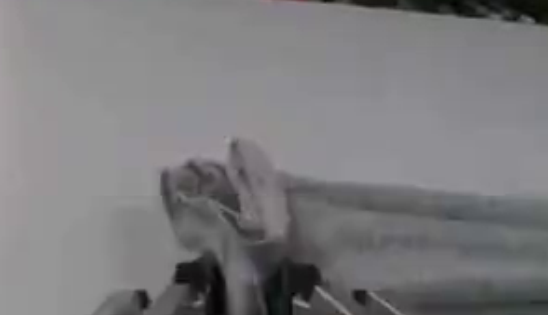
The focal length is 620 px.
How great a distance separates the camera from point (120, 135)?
12.57 inches

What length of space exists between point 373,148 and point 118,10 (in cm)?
25.8

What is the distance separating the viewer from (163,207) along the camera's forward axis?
0.887 ft

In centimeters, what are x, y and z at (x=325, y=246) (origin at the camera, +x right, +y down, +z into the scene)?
(1.9, 3.4, 24.4)

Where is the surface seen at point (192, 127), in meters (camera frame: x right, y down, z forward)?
(-0.046, -0.017, 0.339)

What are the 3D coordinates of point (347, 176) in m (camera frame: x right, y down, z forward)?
(0.037, 0.009, 0.321)

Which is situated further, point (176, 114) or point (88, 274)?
point (176, 114)

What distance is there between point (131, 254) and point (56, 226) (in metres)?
0.035

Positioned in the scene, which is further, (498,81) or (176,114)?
(498,81)

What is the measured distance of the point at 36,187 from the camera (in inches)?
10.44

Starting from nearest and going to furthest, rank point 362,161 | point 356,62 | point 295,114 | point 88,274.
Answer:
point 88,274 → point 362,161 → point 295,114 → point 356,62

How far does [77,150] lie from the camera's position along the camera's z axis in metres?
0.299

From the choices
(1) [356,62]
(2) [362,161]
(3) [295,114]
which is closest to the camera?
(2) [362,161]

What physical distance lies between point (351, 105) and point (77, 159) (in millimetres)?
186

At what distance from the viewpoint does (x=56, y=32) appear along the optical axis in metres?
0.428

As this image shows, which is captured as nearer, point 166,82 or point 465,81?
point 166,82

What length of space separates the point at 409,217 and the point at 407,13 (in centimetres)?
39.6

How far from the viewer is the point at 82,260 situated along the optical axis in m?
0.231

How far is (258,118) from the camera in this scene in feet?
1.189

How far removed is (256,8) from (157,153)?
0.289 metres

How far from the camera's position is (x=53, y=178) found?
27.5 centimetres

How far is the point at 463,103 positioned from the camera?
438mm

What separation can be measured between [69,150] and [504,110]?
0.297m
